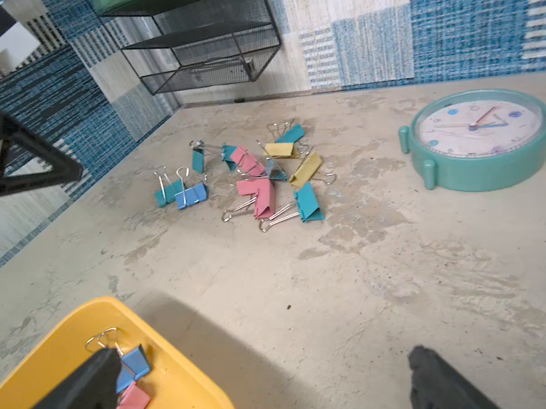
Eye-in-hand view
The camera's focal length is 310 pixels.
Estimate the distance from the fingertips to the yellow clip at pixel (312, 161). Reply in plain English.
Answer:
Straight-line range from the fingertips to the yellow clip at pixel (312, 161): 14.1 inches.
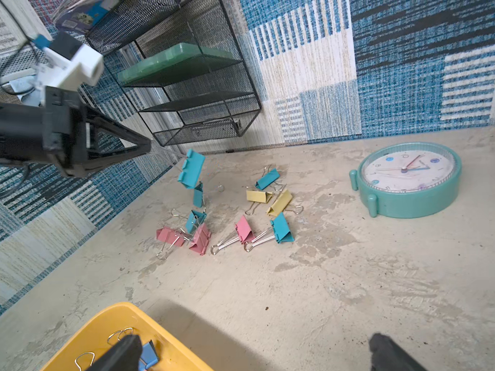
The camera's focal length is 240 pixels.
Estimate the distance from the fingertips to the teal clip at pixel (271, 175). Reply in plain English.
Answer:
Straight-line range from the fingertips to the teal clip at pixel (271, 175): 17.4 inches.
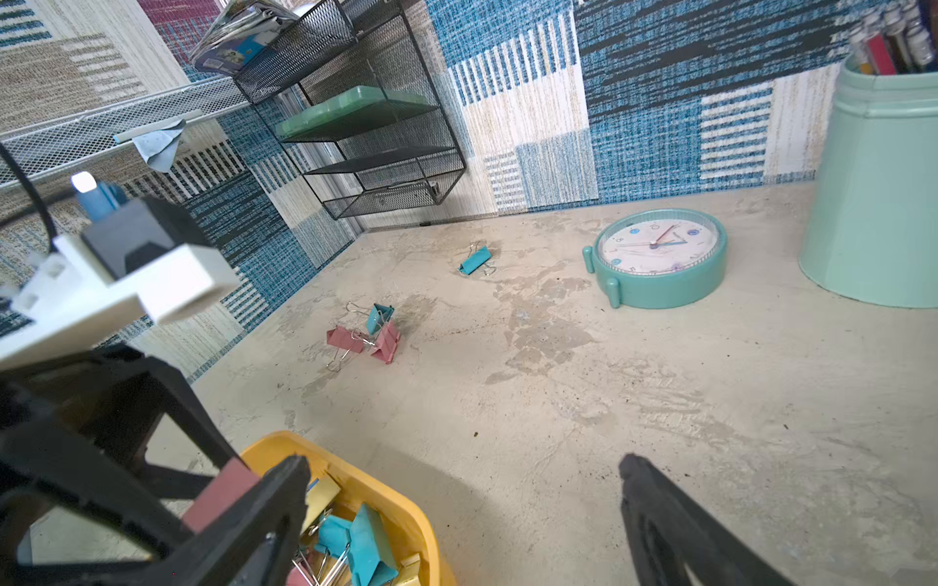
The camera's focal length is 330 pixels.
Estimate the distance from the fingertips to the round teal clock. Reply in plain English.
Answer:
Straight-line range from the fingertips to the round teal clock: 12.9 inches.
